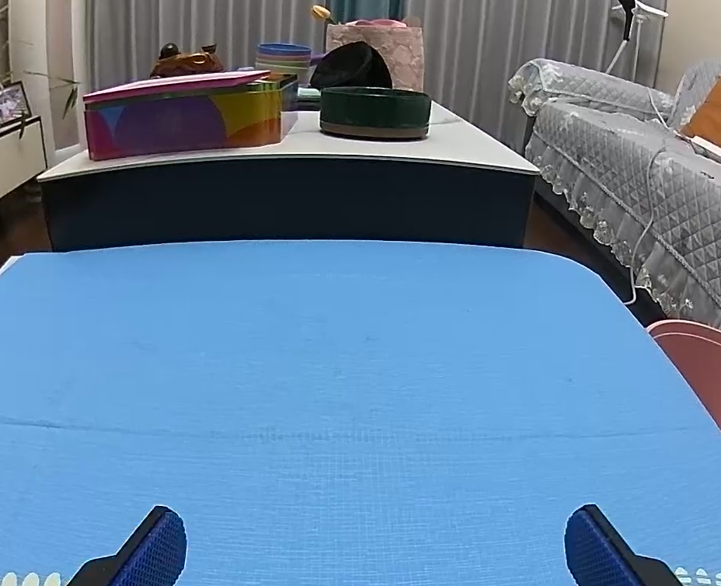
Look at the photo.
Is the surface at column 588, row 422 farther from the camera than the dark round tin @ column 375, row 112, or is it the other way around?
=> the dark round tin @ column 375, row 112
distance camera the surface at column 2, row 203
Write numbers in words.
=> one hundred seventy-two centimetres
Please tell me whether the colourful box @ column 183, row 120 or the surface at column 589, row 542 is farther from the camera.
=> the colourful box @ column 183, row 120
How far into the scene is the white-topped cabinet @ column 292, row 178, counting from the camera? Write numbers in words.
=> fifty-one centimetres
Looking at this photo, what's the depth of the surface at column 141, row 416? Write numbers in words.
=> twenty-nine centimetres
Find which of the surface at column 362, row 504 and the surface at column 140, row 99 lies farther from the camera.
=> the surface at column 140, row 99
how far away is the surface at column 305, row 250 from the camera in this shot
Write numbers in words.
=> fifty-two centimetres
Kindly provide the distance between the colourful box @ column 183, row 120 and the white-topped cabinet @ column 292, row 178. Write numbers in words.
=> fifteen centimetres
